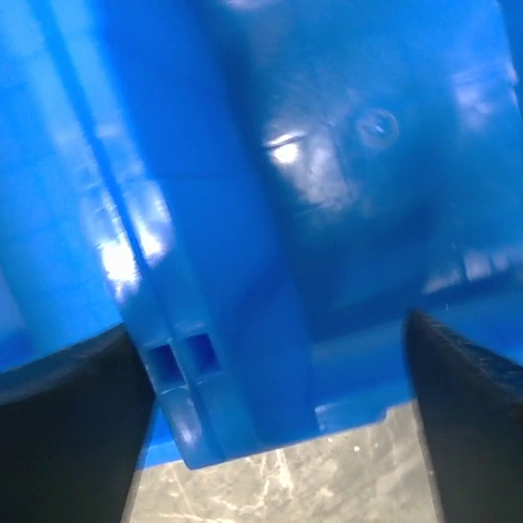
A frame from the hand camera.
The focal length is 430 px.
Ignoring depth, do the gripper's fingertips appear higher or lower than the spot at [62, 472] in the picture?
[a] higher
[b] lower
[a] higher

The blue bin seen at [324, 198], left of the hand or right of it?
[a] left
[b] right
[b] right

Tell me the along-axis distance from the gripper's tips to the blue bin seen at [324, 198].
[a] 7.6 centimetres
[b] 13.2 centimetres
[a] 7.6 centimetres

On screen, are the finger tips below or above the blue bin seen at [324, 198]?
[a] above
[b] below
[b] below

